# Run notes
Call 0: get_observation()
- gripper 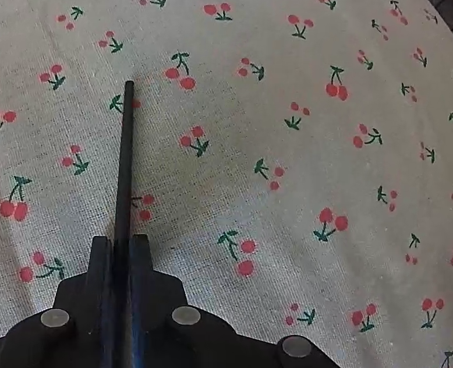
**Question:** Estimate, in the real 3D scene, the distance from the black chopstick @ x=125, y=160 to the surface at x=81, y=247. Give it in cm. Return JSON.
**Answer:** {"value_cm": 3.7}

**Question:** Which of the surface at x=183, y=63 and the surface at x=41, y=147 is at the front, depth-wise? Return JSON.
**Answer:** {"value": "surface at x=41, y=147"}

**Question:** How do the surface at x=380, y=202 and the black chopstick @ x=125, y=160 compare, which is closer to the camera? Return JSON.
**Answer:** {"value": "black chopstick @ x=125, y=160"}

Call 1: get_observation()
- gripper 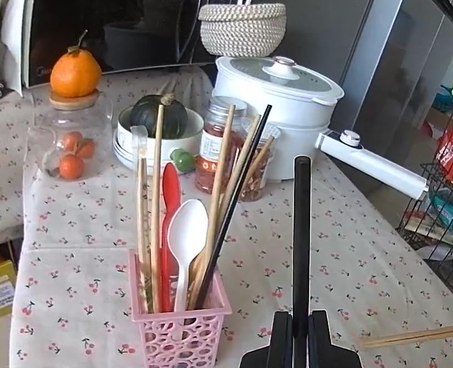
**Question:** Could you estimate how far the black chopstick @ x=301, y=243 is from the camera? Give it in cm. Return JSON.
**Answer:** {"value_cm": 13.0}

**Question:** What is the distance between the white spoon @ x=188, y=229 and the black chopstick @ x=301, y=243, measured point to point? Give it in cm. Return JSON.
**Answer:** {"value_cm": 17.3}

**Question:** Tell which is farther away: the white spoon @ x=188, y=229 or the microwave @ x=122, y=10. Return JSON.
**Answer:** {"value": "microwave"}

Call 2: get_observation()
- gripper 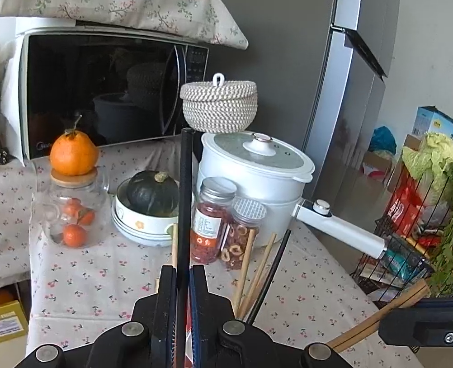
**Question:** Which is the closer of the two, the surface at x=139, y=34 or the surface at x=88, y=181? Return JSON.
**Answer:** {"value": "surface at x=88, y=181"}

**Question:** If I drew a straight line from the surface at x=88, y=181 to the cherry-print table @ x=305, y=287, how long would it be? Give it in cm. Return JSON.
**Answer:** {"value_cm": 43.8}

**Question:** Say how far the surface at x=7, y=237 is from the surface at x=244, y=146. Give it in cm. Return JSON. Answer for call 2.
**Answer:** {"value_cm": 55.2}

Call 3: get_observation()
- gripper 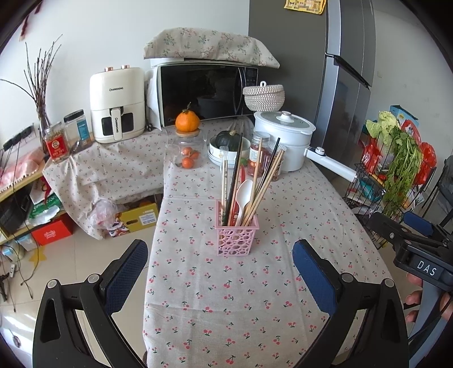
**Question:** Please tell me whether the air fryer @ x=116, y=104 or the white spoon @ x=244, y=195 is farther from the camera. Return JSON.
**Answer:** {"value": "air fryer"}

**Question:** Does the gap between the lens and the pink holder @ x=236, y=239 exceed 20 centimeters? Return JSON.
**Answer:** {"value": true}

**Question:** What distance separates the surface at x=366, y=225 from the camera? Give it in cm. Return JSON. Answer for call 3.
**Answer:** {"value_cm": 52.5}

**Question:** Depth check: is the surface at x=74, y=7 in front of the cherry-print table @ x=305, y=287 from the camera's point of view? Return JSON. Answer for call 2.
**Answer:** {"value": true}

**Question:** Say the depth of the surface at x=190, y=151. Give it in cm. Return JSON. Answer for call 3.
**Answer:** {"value_cm": 64.6}

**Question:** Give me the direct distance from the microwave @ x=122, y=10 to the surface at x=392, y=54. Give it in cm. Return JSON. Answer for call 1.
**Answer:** {"value_cm": 62.6}

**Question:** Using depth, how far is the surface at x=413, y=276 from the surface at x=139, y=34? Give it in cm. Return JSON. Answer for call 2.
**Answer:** {"value_cm": 82.0}

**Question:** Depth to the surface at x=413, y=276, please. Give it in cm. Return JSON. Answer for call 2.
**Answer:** {"value_cm": 52.7}

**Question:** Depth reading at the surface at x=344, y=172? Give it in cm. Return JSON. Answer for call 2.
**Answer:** {"value_cm": 110.8}

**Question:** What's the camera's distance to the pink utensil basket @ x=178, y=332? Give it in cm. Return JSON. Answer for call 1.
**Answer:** {"value_cm": 25.7}

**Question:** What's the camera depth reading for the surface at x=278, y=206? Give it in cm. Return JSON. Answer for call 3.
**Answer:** {"value_cm": 48.8}

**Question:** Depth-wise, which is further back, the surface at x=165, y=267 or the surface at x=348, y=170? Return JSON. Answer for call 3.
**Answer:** {"value": "surface at x=348, y=170"}

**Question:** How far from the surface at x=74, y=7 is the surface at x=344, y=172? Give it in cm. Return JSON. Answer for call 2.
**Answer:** {"value_cm": 109.6}

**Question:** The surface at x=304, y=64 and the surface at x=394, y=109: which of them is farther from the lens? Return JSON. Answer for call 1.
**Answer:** {"value": "surface at x=394, y=109"}

